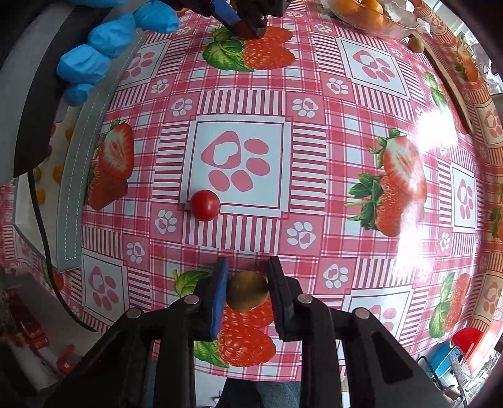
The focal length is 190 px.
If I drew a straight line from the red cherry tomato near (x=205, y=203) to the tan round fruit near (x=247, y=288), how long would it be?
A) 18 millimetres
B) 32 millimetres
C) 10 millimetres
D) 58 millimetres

D

